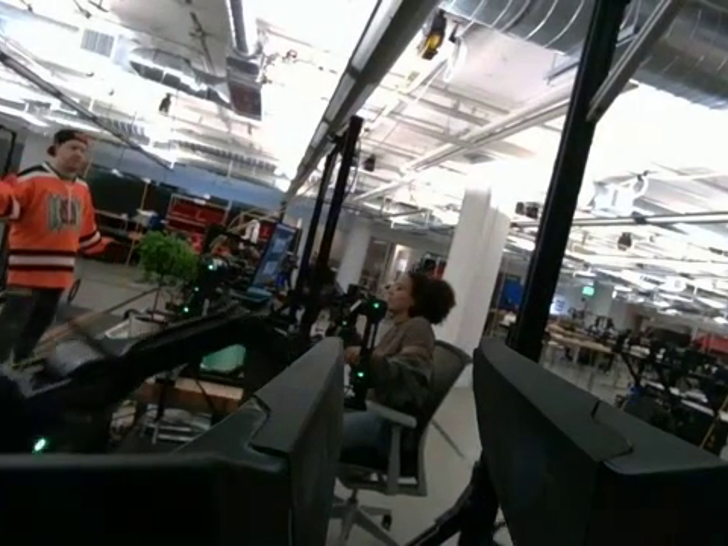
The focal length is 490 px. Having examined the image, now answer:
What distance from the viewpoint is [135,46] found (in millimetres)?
4971

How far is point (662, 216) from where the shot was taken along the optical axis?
4.71m

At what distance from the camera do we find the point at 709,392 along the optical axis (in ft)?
16.21

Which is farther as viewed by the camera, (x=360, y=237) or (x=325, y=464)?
(x=360, y=237)

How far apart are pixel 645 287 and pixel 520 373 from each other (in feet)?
19.69

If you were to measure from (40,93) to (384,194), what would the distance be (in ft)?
13.27

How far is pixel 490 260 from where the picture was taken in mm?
4814

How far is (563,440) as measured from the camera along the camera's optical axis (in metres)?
0.07

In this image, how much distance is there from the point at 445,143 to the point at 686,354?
3354mm

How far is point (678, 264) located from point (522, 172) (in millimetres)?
2023

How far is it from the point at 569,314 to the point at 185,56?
488.4 centimetres

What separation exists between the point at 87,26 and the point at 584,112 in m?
5.54

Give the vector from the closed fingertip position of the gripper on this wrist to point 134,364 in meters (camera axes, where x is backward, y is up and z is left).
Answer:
(-0.354, -0.066, 0.228)

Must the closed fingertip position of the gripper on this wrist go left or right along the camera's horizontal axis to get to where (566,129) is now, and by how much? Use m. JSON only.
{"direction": "right", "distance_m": 0.276}

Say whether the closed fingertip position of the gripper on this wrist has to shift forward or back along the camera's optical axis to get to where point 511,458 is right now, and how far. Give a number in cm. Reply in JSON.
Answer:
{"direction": "back", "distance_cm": 2.7}

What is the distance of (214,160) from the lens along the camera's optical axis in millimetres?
5787

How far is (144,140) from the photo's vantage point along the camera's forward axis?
570.5 cm

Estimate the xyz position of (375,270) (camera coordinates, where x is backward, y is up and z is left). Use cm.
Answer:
(-567.9, 2.7, -13.7)

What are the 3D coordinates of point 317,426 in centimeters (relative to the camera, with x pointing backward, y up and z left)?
(-7.2, -2.3, 0.7)

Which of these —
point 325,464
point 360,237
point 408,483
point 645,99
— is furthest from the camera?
point 360,237

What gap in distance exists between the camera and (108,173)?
5732 mm

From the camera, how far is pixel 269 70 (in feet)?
15.86

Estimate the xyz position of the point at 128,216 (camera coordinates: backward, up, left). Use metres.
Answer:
(-5.707, 0.657, 2.714)

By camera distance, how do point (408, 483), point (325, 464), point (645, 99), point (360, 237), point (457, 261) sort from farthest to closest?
point (360, 237) > point (457, 261) > point (645, 99) > point (408, 483) > point (325, 464)

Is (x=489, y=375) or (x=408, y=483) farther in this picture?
(x=408, y=483)

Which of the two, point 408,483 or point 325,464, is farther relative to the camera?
point 408,483

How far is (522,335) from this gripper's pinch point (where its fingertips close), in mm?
615
